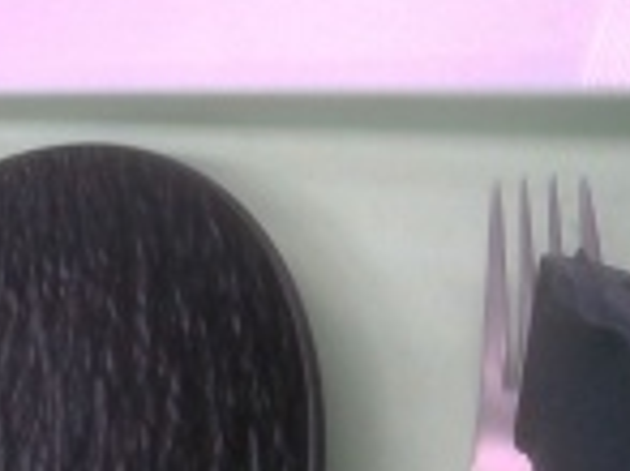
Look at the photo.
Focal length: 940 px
Q: Tell me if pixel (413, 113) is nearer to the camera than 12 centimetres.
A: No
Q: Which is farther from the spot the photo was taken from, pixel (542, 169) or pixel (259, 143)?
A: Pixel (259, 143)
Q: Is it pixel (62, 241) or pixel (627, 190) that's farther from the camera?
A: Pixel (62, 241)
Q: Does pixel (503, 66) fall at a range of less than 10 centimetres from the camera?
A: No
Q: Could you tell me how far apart pixel (259, 143) and pixel (62, 241) really are?
A: 6.0 centimetres
Q: How far is pixel (255, 36) from where the picture was taken?
A: 28.8 centimetres
Q: How far are pixel (255, 36) and pixel (413, 113) from each other?
A: 7.8 centimetres
Q: What is the distance between pixel (503, 66) and pixel (542, 169), measured point to point?
A: 3.7 centimetres
